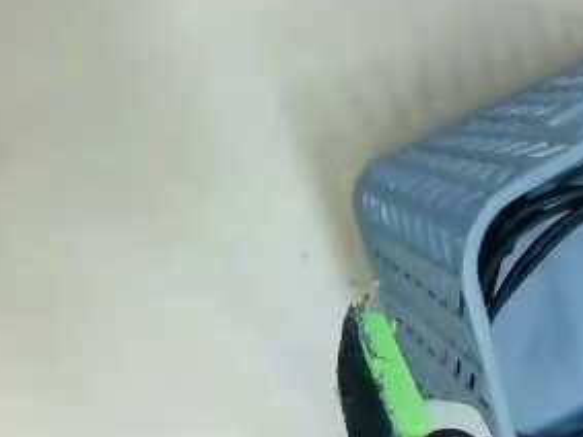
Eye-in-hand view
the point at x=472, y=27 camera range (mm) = 331
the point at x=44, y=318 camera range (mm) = 307
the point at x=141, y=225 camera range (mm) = 310
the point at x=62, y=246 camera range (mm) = 303
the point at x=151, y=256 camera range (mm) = 314
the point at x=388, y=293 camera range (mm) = 326
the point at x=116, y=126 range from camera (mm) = 299
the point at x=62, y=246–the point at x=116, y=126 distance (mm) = 56
